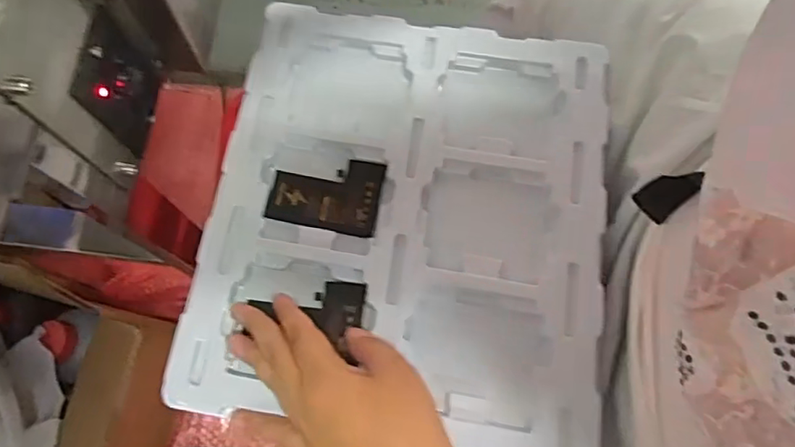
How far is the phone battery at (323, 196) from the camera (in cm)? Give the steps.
Edges: (272, 181), (379, 202)
Actual span ≈ 8.1 cm
Span in pixels = √((379 - 272)² + (202 - 181)²) = 109 px
Focal length ≈ 560 px
Distance from the camera = focal length × actual span / span in pixels = 560 × 8.1 / 109 = 41.6 cm
